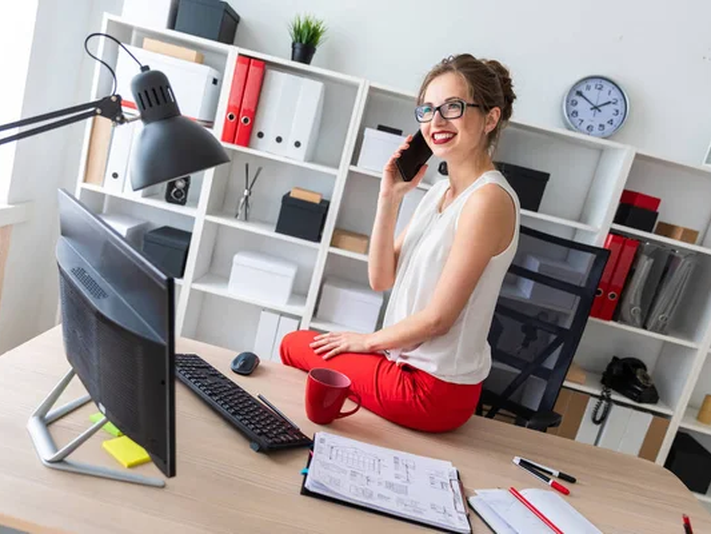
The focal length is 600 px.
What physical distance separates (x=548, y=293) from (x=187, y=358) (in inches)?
48.4

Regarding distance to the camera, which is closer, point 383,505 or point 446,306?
point 383,505

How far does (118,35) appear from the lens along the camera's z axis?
2679mm

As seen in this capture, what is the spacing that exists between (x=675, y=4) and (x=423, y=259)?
6.70ft

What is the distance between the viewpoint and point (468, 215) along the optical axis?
5.20ft

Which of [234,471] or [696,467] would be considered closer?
[234,471]

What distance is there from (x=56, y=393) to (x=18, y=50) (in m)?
1.98

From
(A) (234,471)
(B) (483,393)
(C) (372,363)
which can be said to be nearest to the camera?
(A) (234,471)

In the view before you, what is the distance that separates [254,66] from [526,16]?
1.26 metres

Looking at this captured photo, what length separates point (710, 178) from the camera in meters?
2.90

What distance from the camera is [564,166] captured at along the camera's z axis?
9.48 ft

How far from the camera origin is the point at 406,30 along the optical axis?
110 inches

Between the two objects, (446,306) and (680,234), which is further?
(680,234)

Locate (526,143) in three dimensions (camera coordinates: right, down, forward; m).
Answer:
(0.80, -0.58, 2.86)

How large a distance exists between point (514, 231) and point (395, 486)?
0.82 metres

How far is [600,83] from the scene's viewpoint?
9.13 ft

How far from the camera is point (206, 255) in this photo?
2.91 m

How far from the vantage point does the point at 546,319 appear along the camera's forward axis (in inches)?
80.0

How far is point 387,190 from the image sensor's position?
6.43ft

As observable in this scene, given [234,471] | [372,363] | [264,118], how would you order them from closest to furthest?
1. [234,471]
2. [372,363]
3. [264,118]

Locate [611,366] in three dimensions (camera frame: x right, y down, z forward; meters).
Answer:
(1.21, 0.47, 2.89)

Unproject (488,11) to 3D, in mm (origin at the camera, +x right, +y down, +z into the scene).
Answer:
(606, -1163, 2770)

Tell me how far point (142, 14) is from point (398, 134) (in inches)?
47.6
